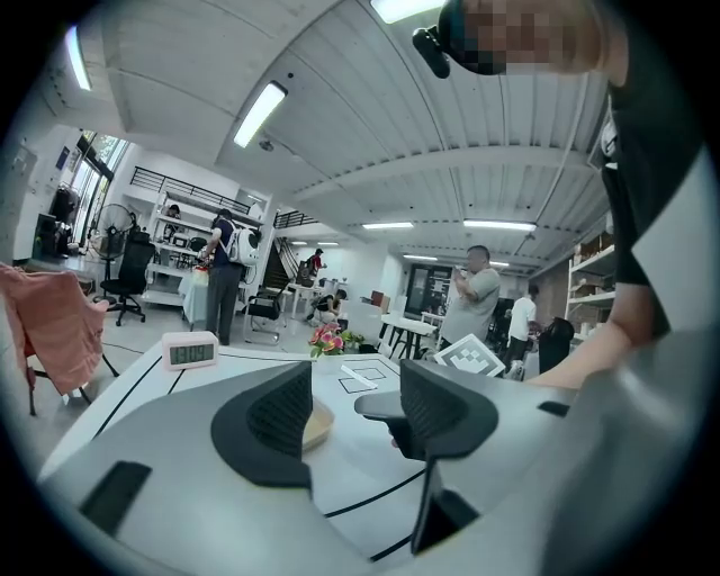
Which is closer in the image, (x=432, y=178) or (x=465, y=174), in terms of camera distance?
(x=465, y=174)

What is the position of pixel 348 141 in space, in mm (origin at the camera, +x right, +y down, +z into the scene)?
(-148, -1918, 1861)

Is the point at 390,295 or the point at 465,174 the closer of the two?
the point at 465,174

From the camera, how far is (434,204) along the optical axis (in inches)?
116.40

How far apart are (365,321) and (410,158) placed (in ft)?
7.110

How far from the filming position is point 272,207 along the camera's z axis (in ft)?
10.972

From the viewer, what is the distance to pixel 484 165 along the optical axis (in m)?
1.650

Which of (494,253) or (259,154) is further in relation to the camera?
(494,253)

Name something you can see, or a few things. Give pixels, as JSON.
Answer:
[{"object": "container", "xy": [320, 423]}]

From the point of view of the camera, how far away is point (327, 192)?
3.369 metres

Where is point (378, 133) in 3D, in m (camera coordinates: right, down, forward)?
(0.234, -1.848, 1.652)

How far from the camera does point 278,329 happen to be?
8.640 ft

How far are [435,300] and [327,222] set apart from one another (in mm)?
3769

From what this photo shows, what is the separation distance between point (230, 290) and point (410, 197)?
3.276m

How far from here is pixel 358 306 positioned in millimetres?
1700

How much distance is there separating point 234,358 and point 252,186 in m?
3.912

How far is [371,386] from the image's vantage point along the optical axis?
45.2 cm

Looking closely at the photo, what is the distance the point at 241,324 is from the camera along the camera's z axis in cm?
234.3
